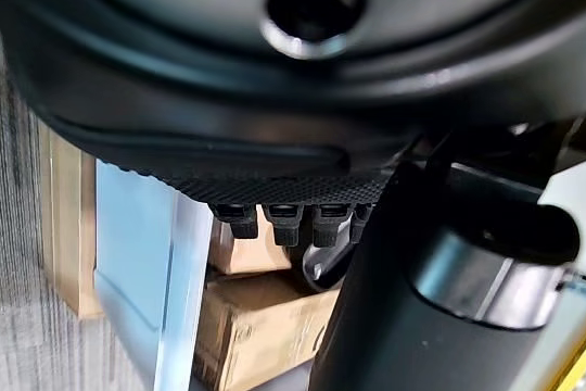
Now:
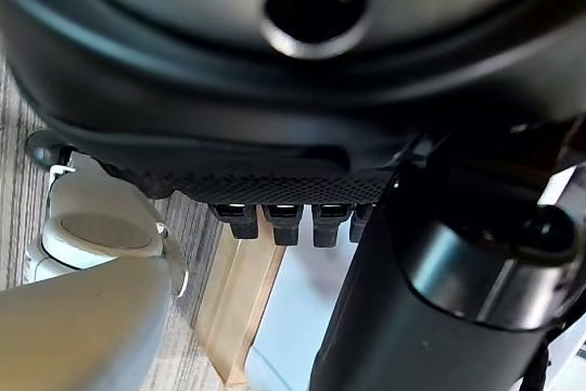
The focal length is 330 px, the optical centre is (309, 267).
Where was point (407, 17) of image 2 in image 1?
on the gripper
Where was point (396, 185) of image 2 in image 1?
on the gripper
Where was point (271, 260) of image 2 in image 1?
[79, 159]
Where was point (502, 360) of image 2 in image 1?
on the gripper
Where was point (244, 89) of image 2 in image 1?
on the gripper
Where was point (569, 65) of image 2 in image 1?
on the gripper
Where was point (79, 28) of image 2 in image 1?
on the gripper
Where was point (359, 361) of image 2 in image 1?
on the gripper
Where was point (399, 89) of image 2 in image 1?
on the gripper
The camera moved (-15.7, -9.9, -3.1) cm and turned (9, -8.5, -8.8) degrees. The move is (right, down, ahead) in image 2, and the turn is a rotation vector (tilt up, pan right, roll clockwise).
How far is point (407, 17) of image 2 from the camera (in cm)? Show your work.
In image 1: it moves with the camera, so can't triangulate
Depth: about 3.6 cm
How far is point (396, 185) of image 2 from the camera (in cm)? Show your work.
In image 1: it moves with the camera, so can't triangulate
Depth: about 5.4 cm
